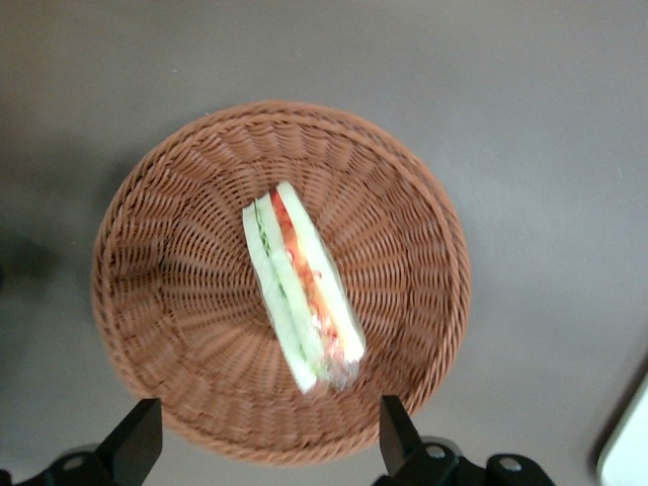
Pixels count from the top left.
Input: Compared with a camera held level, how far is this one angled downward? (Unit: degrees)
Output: 80
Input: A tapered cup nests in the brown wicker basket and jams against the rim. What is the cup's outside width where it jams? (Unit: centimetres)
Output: 27.4
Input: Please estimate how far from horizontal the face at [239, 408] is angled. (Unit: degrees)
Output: 50
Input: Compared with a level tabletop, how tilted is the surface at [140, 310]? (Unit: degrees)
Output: 62
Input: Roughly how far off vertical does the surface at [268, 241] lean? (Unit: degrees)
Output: 40
